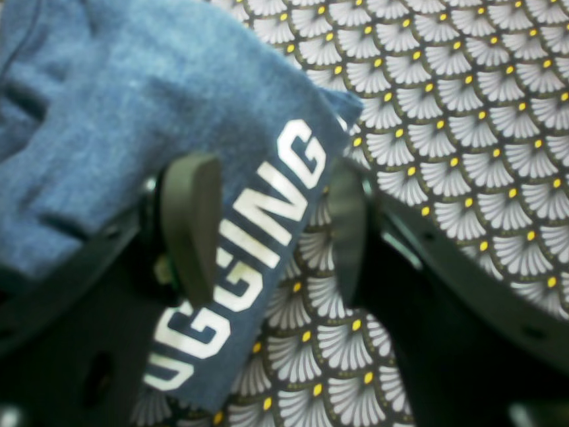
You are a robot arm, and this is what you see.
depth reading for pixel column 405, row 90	24.0 centimeters
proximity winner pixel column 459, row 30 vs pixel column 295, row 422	Pixel column 295, row 422
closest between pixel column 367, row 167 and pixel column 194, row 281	Pixel column 194, row 281
